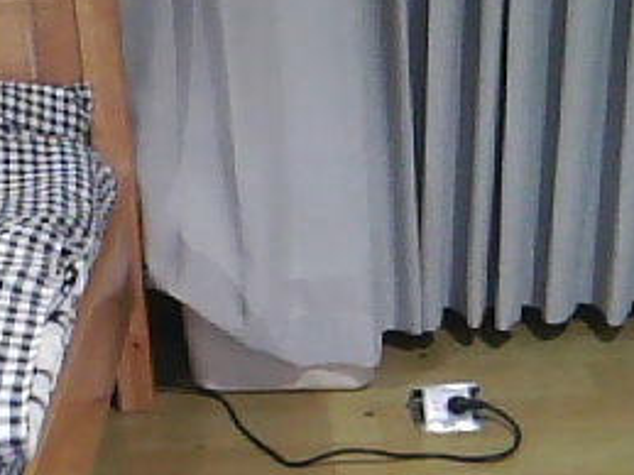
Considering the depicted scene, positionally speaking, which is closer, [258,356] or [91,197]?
[91,197]

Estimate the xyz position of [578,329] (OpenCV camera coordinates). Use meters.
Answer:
(0.499, 0.177, 2.355)

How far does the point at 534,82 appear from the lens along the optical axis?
2140mm

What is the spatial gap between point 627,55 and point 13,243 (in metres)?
1.235

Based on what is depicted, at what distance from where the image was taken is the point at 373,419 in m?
2.040

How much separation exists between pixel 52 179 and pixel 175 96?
41.3cm

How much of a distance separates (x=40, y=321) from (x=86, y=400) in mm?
292

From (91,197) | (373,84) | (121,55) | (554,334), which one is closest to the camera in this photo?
(91,197)

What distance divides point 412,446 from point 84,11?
33.75 inches

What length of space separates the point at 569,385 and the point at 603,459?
0.788 feet

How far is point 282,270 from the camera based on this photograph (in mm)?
2038

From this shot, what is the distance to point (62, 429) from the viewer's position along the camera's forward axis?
1.299 metres

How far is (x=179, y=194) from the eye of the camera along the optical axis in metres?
2.006

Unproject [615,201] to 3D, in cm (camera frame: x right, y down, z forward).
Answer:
(53.3, -6.2, 222.1)

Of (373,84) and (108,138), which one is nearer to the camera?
(108,138)

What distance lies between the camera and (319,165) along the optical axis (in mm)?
2024

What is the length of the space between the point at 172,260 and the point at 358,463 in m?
0.449

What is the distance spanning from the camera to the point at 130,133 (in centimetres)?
193.4

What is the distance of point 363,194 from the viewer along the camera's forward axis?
6.686ft

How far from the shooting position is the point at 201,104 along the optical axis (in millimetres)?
1992

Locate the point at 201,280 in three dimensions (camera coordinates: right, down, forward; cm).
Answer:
(-18.9, 7.1, 199.7)

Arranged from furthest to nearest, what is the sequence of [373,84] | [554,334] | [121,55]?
1. [554,334]
2. [373,84]
3. [121,55]
